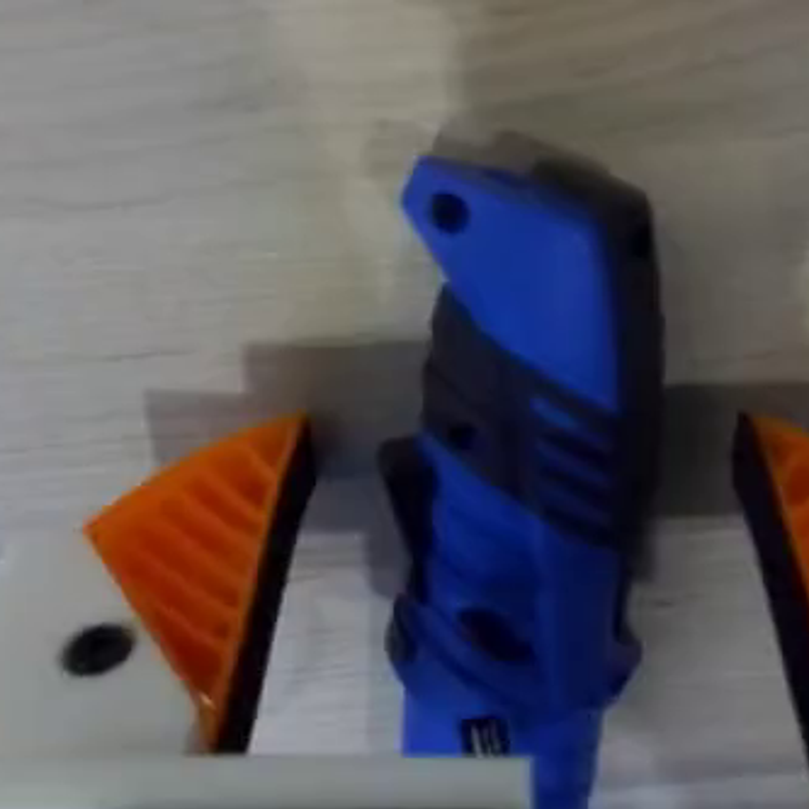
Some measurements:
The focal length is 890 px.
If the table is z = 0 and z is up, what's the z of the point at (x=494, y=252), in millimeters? approx. 34 mm
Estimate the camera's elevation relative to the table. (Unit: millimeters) approx. 180 mm
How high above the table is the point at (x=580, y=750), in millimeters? approx. 39 mm
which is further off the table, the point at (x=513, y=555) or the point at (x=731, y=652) the point at (x=513, y=555)
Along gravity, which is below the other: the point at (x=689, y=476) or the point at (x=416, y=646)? the point at (x=689, y=476)
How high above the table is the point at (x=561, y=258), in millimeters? approx. 36 mm
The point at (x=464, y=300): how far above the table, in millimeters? approx. 30 mm
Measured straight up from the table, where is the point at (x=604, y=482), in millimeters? approx. 36 mm
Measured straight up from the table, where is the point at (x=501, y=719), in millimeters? approx. 42 mm
